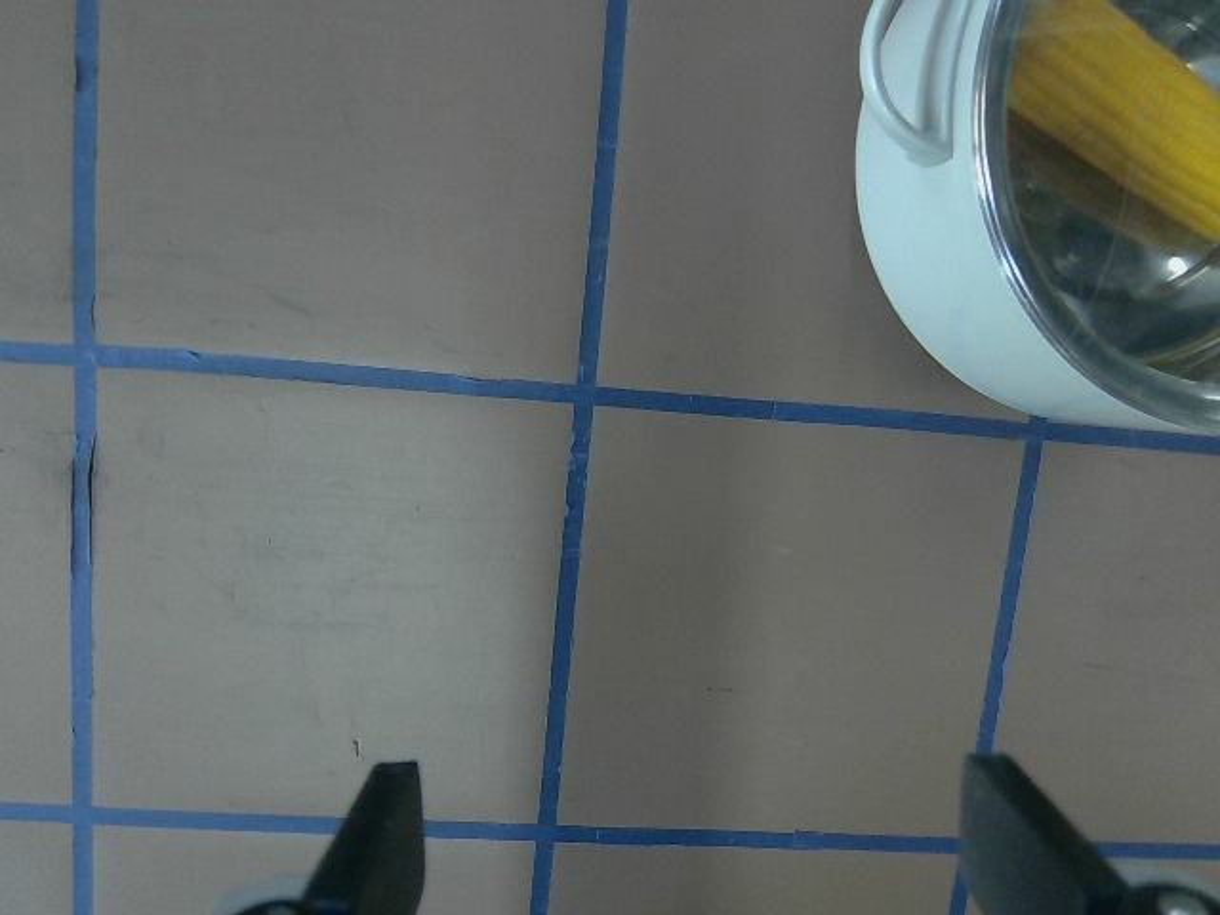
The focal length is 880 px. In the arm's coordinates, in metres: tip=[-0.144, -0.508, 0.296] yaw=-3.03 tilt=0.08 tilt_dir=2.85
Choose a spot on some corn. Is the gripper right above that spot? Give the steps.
Corn: pixel (1098, 86)
Spot straight below the gripper: (595, 494)
Gap right in the picture ≈ 0.200 m
Gap up in the picture ≈ 0.178 m
Picture right, in the arm's axes = (cos(yaw), sin(yaw)) = (cos(-3.03), sin(-3.03)) = (-0.994, -0.111)
Picture up, in the arm's axes = (-sin(yaw), cos(yaw)) = (0.111, -0.994)
Move = gap right × picture right + gap up × picture up = 0.200 × (-0.994, -0.111) + 0.178 × (0.111, -0.994) = (-0.179, -0.199) m
Goal = tip + move = (-0.144, -0.508) + (-0.179, -0.199) = (-0.323, -0.707) m
Length of the move = √((-0.179)² + (-0.199)²) = 0.268 m
Lined up (within 0.02 m)? 0.268 ≥ 0.02, so no
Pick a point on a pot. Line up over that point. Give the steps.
Pot: pixel (1001, 258)
Spot straight below the gripper: (595, 494)
Gap right in the picture ≈ 0.140 m
Gap up in the picture ≈ 0.106 m
Picture right, in the arm's axes = (cos(yaw), sin(yaw)) = (cos(-3.03), sin(-3.03)) = (-0.994, -0.111)
Picture up, in the arm's axes = (-sin(yaw), cos(yaw)) = (0.111, -0.994)
Move = gap right × picture right + gap up × picture up = 0.140 × (-0.994, -0.111) + 0.106 × (0.111, -0.994) = (-0.127, -0.121) m
Goal = tip + move = (-0.144, -0.508) + (-0.127, -0.121) = (-0.271, -0.629) m
Length of the move = √((-0.127)² + (-0.121)²) = 0.175 m
Lined up to begin with (within 0.02 m)? 0.175 ≥ 0.02, so no
